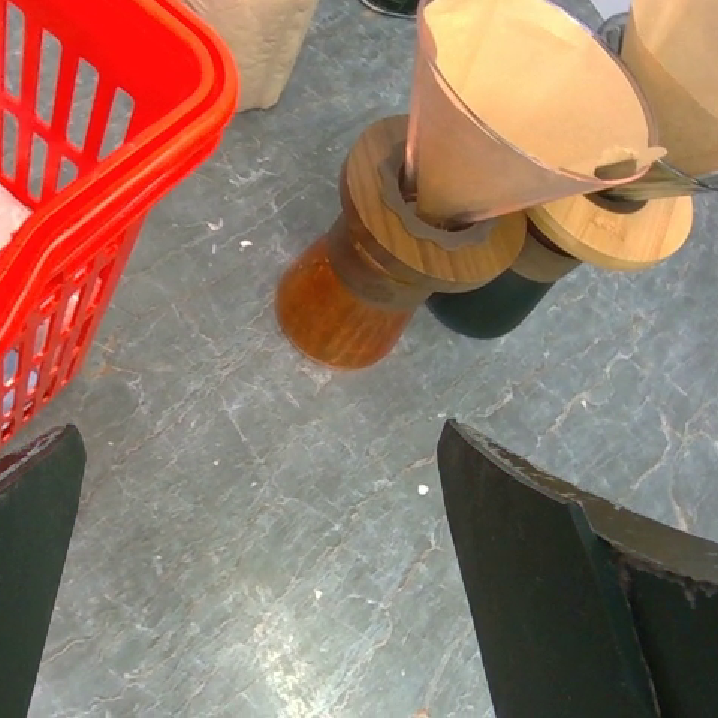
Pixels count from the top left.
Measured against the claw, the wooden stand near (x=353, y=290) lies right.
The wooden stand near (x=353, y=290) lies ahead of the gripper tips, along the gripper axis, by 0.177m.
